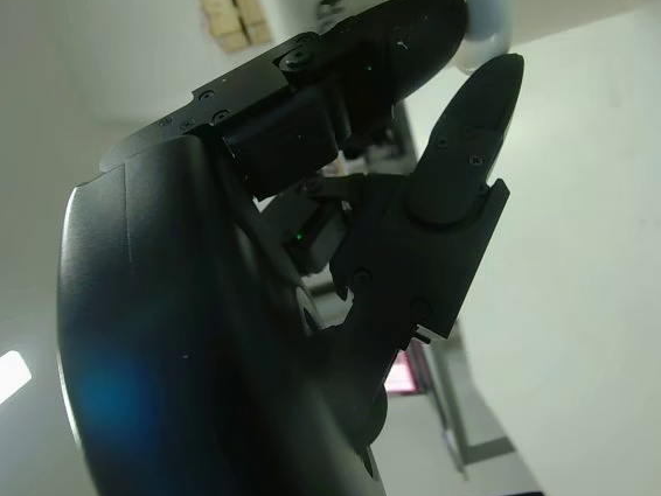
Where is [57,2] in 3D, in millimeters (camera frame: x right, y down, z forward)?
(-1898, -1704, 2252)

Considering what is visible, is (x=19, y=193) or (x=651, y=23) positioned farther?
(x=19, y=193)

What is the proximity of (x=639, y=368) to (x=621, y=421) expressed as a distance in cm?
7.0

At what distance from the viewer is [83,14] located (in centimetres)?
238.5

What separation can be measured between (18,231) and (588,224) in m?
2.568

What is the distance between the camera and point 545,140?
0.252 m

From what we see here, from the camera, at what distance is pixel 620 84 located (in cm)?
18.4

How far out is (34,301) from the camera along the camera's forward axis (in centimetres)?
177.1

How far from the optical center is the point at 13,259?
73.67 inches

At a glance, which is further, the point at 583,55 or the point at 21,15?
the point at 21,15

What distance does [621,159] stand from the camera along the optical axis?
0.199 meters

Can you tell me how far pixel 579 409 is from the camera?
33.8 cm

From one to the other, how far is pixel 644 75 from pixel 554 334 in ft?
0.795

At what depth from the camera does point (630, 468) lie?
28.7cm

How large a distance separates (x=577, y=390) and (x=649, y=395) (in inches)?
3.86

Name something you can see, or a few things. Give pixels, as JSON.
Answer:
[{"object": "pale lever knob", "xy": [484, 18]}]

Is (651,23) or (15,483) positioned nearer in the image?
(651,23)

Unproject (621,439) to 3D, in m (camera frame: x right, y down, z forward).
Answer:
(0.238, 0.156, 0.288)
